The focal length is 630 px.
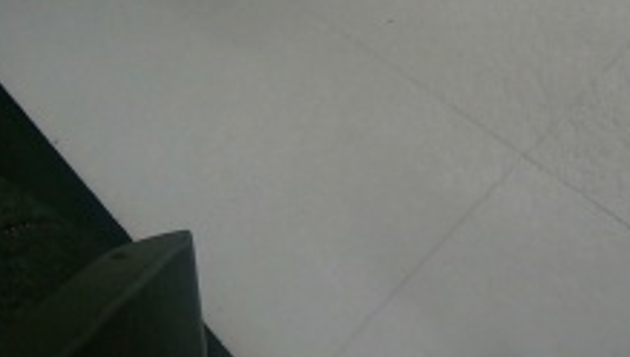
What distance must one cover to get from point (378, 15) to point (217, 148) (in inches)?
3.16

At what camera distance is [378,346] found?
18.4 cm

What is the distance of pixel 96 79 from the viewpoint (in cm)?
28.8

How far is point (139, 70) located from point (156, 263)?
0.211 m

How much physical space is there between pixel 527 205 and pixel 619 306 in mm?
42

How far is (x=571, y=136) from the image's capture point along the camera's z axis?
0.193m

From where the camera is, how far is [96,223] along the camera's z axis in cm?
25.3

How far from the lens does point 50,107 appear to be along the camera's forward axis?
289mm

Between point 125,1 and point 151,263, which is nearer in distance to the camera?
point 151,263

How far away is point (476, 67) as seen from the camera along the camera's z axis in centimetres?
22.0

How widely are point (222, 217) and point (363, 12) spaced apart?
9.7cm

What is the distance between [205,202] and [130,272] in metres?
0.153

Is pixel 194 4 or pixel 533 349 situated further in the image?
pixel 194 4

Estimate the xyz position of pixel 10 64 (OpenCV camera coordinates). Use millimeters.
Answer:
(-133, -50, 312)

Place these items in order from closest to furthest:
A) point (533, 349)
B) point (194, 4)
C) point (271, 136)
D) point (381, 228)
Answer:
1. point (533, 349)
2. point (381, 228)
3. point (271, 136)
4. point (194, 4)

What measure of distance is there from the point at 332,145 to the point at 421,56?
0.047 metres

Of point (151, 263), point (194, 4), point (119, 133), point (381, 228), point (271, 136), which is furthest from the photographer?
point (194, 4)

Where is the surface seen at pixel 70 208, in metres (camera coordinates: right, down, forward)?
(-0.093, 0.012, 0.265)

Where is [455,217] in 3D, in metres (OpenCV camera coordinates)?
(0.045, 0.012, 0.195)

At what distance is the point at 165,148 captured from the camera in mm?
255

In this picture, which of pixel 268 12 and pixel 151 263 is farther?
pixel 268 12

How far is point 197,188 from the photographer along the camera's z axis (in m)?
0.240

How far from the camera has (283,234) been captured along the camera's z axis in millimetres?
216
